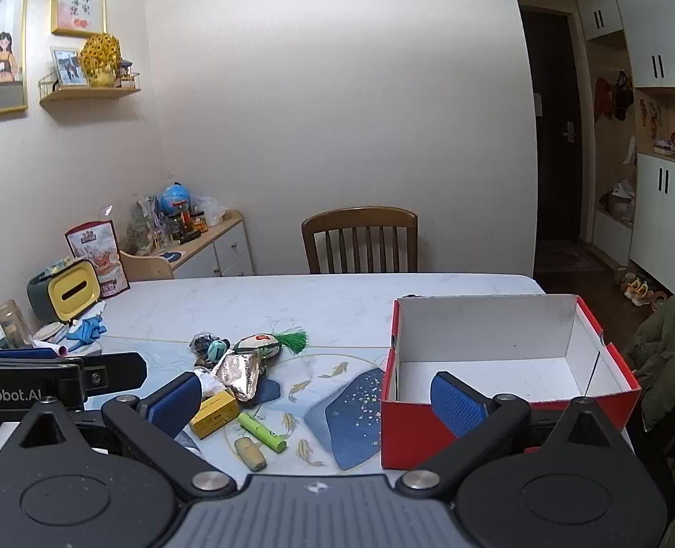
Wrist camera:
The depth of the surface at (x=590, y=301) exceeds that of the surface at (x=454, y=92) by 28 inches.
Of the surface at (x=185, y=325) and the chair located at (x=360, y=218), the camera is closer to the surface at (x=185, y=325).
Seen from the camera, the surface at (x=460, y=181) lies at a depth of 53 inches.
